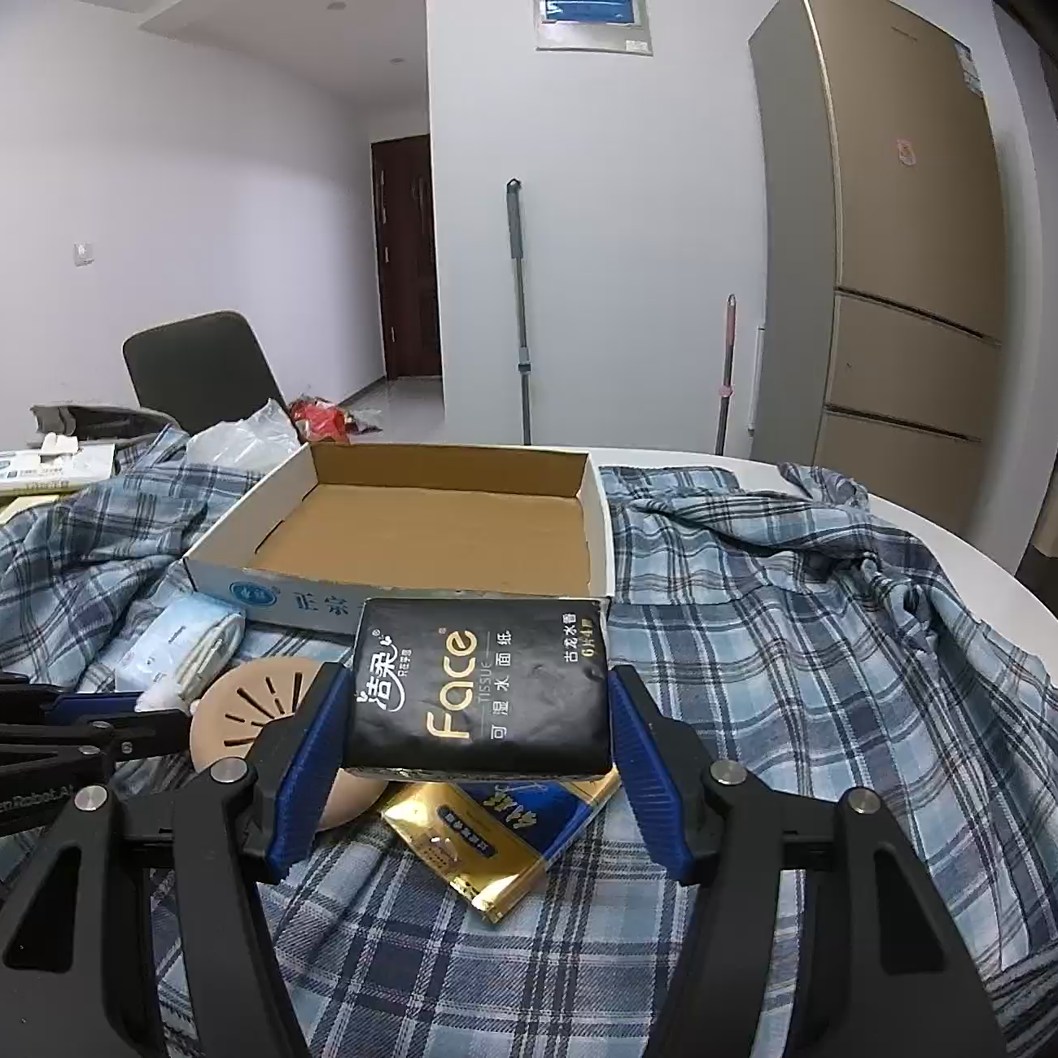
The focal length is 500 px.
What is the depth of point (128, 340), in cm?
85.8
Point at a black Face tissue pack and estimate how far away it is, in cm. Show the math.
Position in the image: (479, 688)
Endpoints: (354, 688), (606, 688)
Apparent size = 606 − 354 = 252 px
Physical size ≈ 6.0 cm
Distance = focal length × physical size ÷ apparent size = 500 × 6.0 ÷ 252 = 11.9 cm
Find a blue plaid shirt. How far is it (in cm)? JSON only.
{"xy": [801, 652], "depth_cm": 23.3}
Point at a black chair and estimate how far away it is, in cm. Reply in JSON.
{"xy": [198, 367], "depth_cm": 89.4}
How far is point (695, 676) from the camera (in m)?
0.231
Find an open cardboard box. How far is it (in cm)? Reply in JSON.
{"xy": [426, 530], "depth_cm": 36.2}
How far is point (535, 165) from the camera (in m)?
1.080
